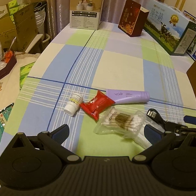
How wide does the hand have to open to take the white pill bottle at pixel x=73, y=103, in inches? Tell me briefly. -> Best guess: 1.1 inches.
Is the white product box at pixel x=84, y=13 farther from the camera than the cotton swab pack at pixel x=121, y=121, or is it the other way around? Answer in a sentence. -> That's the white product box.
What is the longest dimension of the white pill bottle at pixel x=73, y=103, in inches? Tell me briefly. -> Roughly 2.0 inches at its longest.
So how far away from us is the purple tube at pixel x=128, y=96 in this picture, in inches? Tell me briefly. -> 10.9 inches or so.
